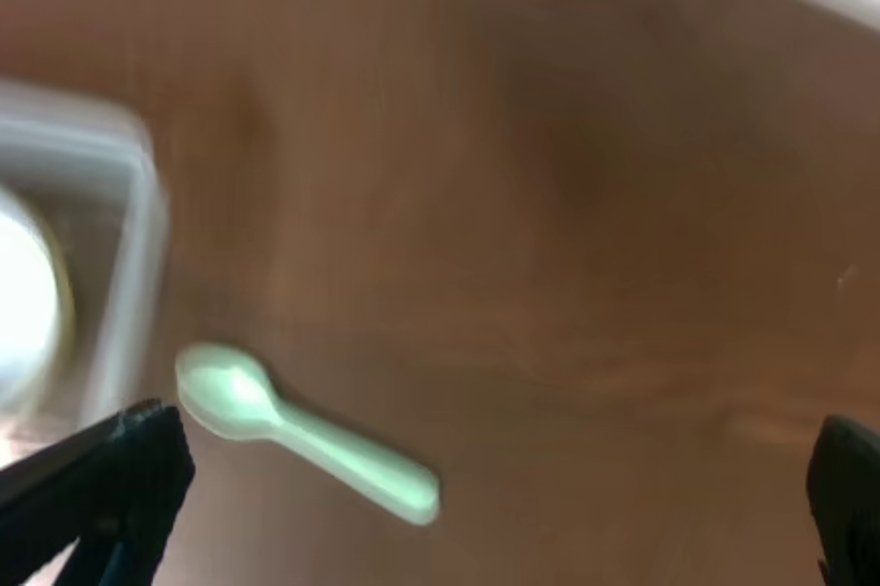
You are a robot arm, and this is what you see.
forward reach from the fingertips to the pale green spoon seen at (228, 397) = 20.6 cm.
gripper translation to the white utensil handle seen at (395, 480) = 5.4 cm to the left; 21.4 cm down; 20.2 cm forward.
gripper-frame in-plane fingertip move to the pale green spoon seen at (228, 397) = 14.1 cm to the left; 15.9 cm down.
